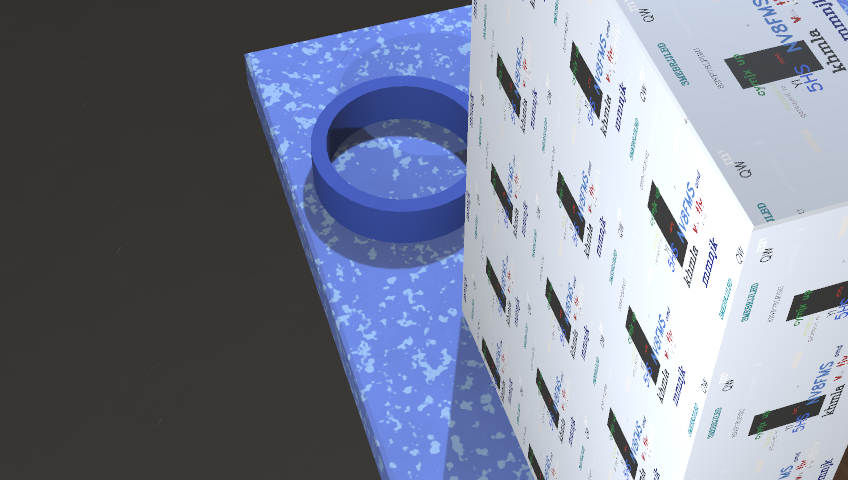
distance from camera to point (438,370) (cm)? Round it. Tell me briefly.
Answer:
Roughly 67 cm from the viewpoint.
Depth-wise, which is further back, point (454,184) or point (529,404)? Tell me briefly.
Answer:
Point (454,184) sits farther back.
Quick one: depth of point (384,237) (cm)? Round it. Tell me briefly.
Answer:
71 cm, roughly.
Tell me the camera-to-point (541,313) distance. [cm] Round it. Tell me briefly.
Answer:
Maybe 55 cm.
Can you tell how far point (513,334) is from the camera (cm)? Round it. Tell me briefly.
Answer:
60 cm, roughly.
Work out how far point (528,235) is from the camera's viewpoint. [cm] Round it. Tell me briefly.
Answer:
It's roughly 54 cm from the lens.
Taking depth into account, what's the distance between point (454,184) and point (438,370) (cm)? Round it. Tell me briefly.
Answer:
My estimate is 9 cm.
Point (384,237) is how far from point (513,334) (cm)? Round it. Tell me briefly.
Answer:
The distance is about 13 cm.
